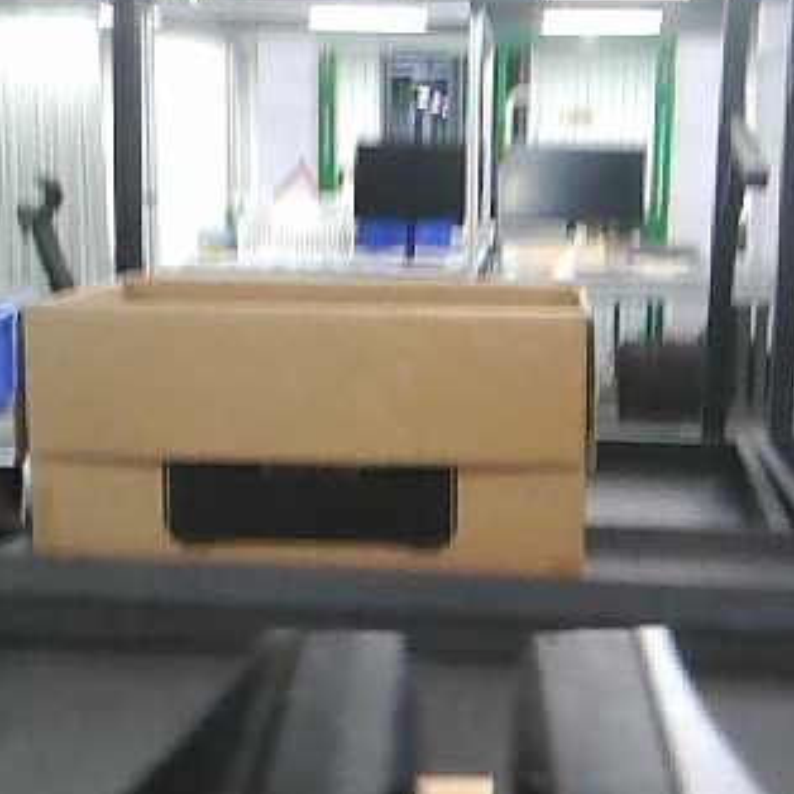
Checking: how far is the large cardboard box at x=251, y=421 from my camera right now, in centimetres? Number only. 101.5
